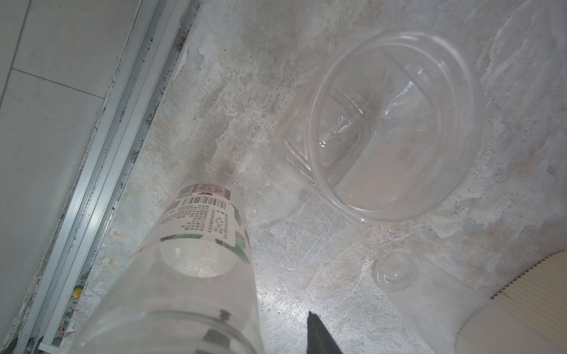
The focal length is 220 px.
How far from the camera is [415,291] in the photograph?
0.831ft

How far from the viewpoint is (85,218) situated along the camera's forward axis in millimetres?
206

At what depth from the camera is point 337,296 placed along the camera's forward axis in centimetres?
24.0

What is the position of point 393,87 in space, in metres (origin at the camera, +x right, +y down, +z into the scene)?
(0.099, -0.075, 0.217)

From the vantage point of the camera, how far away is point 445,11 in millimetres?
215

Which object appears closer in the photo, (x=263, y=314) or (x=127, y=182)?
(x=127, y=182)

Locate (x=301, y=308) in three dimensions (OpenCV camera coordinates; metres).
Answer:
(0.019, 0.135, 0.236)

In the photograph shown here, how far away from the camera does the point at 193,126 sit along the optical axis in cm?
19.6

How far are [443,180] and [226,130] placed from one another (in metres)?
0.22

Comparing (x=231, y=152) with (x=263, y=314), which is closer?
(x=231, y=152)

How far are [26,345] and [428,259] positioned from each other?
452 mm

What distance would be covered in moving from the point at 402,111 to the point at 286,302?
0.21 m

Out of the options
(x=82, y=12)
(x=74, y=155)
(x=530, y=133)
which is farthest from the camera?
(x=530, y=133)

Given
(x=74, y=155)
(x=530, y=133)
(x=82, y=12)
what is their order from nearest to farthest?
(x=82, y=12), (x=74, y=155), (x=530, y=133)

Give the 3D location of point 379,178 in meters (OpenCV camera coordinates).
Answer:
(0.093, 0.003, 0.228)

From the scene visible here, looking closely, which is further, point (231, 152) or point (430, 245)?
point (430, 245)

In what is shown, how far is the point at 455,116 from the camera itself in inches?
9.06

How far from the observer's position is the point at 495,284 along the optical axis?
268 mm

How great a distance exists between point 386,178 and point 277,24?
0.17m

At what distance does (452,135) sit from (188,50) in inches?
10.03

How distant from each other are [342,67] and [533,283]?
30.2 cm

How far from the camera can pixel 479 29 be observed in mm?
222

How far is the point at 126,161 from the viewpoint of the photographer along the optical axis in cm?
20.0
